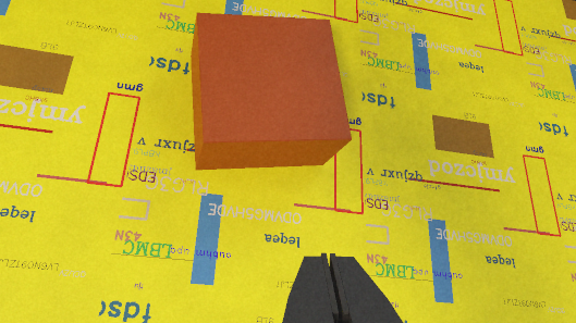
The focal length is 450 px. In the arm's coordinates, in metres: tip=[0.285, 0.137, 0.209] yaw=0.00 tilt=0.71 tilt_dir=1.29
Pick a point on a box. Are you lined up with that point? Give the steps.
Box: pixel (266, 92)
Where the gripper would land if it went straight down: (207, 303)
Error right in the picture ~ 0.028 m
Error up in the picture ~ 0.147 m
Picture right, in the arm's axes = (cos(yaw), sin(yaw)) = (cos(0.00), sin(0.00)) = (1.000, 0.000)
Picture up, in the arm's axes = (-sin(yaw), cos(yaw)) = (0.000, 1.000)
Move = error right * picture right + error up * picture up = 0.028 * (1.000, 0.000) + 0.147 * (0.000, 1.000) = (0.028, 0.147) m
Goal = tip + move = (0.285, 0.137) + (0.028, 0.147) = (0.313, 0.284) m
Length of the move = sqrt(0.028**2 + 0.147**2) = 0.150 m
Lined up (within 0.02 m)? 0.150 >= 0.02, so no
